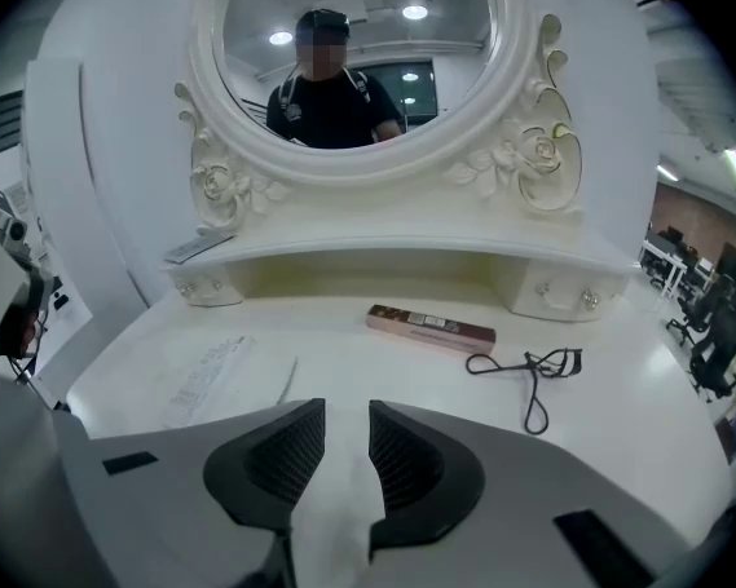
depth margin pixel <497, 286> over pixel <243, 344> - 66 mm
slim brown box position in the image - <431, 326>
